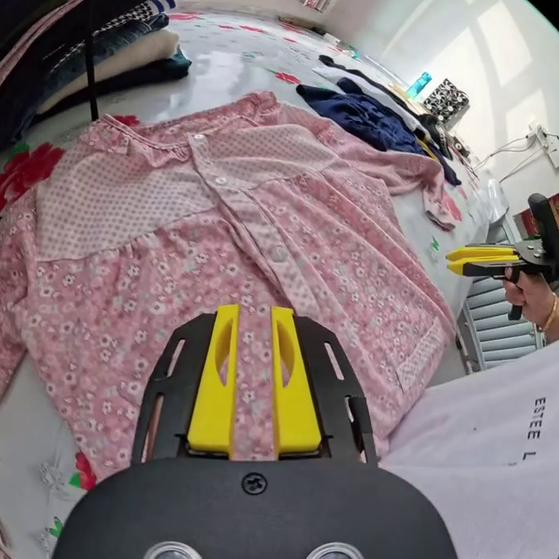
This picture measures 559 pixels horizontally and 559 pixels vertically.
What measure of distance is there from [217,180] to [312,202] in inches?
5.48

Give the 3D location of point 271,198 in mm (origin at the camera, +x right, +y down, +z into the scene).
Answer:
(-10, -110, 299)

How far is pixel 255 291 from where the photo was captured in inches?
10.08

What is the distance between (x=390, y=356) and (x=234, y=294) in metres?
0.235

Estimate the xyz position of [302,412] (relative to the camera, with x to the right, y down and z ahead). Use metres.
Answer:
(0.008, 0.043, 0.066)

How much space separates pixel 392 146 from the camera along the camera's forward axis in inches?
22.41

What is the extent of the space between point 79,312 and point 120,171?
18.0 centimetres

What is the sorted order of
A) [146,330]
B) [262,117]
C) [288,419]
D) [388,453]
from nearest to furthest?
[288,419] < [146,330] < [388,453] < [262,117]

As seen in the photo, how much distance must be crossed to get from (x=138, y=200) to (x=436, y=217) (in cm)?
65.8

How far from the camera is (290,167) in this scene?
13.00 inches

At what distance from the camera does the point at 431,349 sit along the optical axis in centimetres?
34.2

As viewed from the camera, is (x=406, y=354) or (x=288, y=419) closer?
(x=288, y=419)

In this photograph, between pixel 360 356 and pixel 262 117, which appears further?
pixel 262 117

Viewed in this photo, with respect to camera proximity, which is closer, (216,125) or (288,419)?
(288,419)

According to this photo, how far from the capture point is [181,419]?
0.058m

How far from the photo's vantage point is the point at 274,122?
35.1cm

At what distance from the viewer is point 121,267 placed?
20.7 cm

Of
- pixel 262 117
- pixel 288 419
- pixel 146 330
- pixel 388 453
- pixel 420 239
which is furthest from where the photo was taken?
pixel 420 239

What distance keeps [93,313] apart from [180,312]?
95 millimetres

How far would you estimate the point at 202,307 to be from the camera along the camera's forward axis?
0.230 meters

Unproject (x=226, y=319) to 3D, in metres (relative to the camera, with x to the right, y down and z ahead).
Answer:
(-0.025, 0.019, 0.106)

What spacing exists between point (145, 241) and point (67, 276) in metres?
0.097

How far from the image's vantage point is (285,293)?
0.827ft
